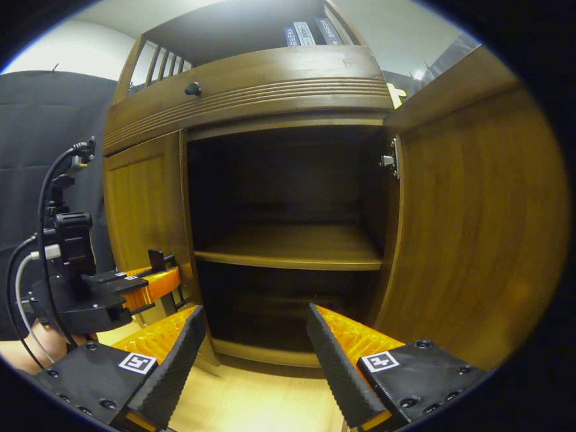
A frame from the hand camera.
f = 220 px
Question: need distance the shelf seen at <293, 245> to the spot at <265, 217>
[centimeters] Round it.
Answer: Approx. 31 cm.

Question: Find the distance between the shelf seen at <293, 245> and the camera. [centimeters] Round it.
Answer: Approx. 38 cm.

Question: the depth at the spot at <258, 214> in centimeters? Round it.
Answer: Approx. 67 cm.

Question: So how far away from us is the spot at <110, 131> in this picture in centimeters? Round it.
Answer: Approx. 31 cm.

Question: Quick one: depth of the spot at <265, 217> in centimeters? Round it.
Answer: Approx. 67 cm.

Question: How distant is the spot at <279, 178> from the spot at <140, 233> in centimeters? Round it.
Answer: Approx. 44 cm.

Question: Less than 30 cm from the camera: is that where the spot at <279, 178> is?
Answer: No.

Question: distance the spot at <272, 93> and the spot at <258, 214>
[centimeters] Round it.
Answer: Approx. 47 cm.

